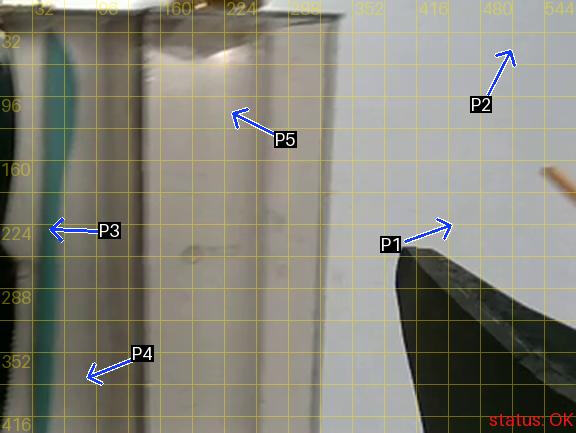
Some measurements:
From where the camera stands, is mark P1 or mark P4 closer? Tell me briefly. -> Pretty sure it's mark P4.
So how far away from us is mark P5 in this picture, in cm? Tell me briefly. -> 35.7 centimeters.
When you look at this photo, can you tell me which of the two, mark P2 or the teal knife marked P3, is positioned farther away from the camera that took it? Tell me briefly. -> Mark P2.
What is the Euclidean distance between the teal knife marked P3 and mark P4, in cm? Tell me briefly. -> The distance is about 7.4 centimeters.
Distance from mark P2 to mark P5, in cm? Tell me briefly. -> About 15.9 centimeters apart.
